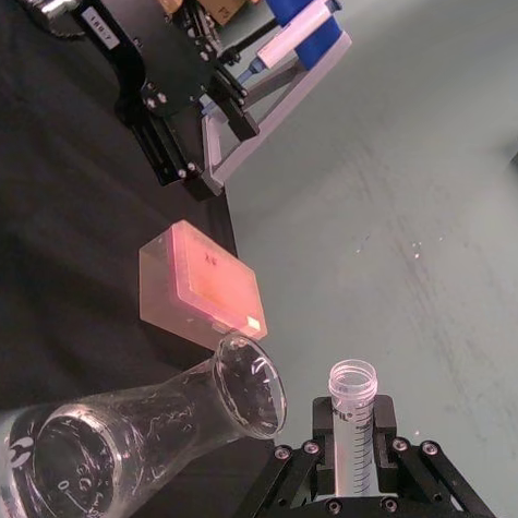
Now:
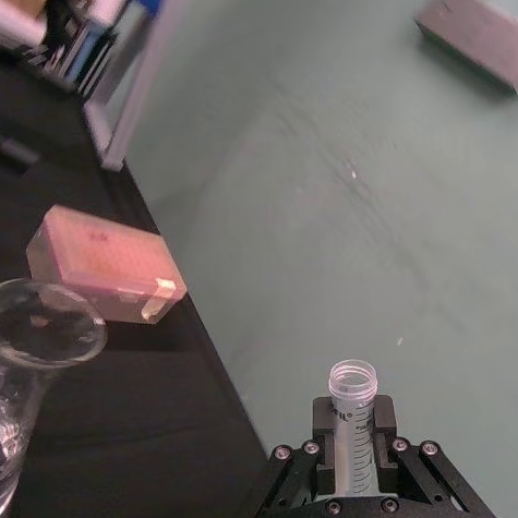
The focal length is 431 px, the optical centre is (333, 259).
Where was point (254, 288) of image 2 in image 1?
[284, 328]
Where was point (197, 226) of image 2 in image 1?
[247, 249]
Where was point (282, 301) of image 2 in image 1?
[309, 351]
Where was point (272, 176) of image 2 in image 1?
[335, 228]
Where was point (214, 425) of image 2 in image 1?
[253, 477]
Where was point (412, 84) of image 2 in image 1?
[498, 191]
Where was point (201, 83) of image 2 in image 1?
[293, 120]
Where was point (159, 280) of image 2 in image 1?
[249, 318]
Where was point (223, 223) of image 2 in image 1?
[273, 255]
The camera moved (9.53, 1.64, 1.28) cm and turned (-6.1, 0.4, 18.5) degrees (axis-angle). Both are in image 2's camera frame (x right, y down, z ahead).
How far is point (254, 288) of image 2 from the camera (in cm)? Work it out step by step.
Match in image 1: (284, 328)
Lens distortion: small
With the camera's turn undone = (284, 328) rotated by (6.1, -0.4, -18.5) degrees = (298, 295)
Shift in x = 298 − 254 = 44 px
Pixels from centre = 298 − 333 = -35 px
Depth = (focal length × move right − pixels from centre × move ahead) ÷ shift = (431 × 9.53 − (-35) × 1.28) ÷ 44 = (4107.43 − (-44.8)) ÷ 44 = 4152.23 ÷ 44 = 94.4 cm
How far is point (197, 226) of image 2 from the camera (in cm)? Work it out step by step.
Match in image 1: (247, 249)
Lens distortion: small
With the camera's turn undone = (247, 249) rotated by (6.1, -0.4, -18.5) degrees = (237, 232)
Shift in x = 237 − 197 = 40 px
Pixels from centre = 237 − 333 = -96 px
Depth = (focal length × move right − pixels from centre × move ahead) ÷ shift = (431 × 9.53 − (-96) × 1.28) ÷ 40 = (4107.43 − (-122.88)) ÷ 40 = 4230.31 ÷ 40 = 105.8 cm
